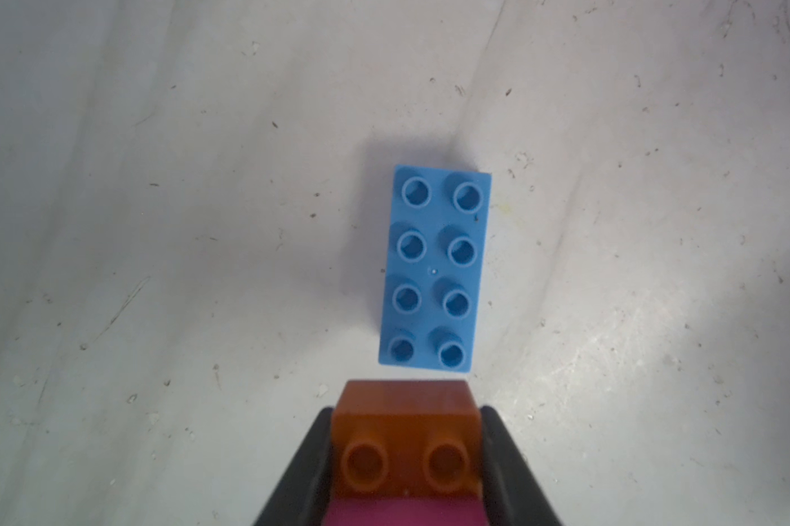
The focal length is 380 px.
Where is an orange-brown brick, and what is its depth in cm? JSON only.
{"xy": [405, 427], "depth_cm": 7.8}
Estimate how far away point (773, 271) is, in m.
0.143
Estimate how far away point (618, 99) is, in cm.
13.7
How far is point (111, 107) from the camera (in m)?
0.139
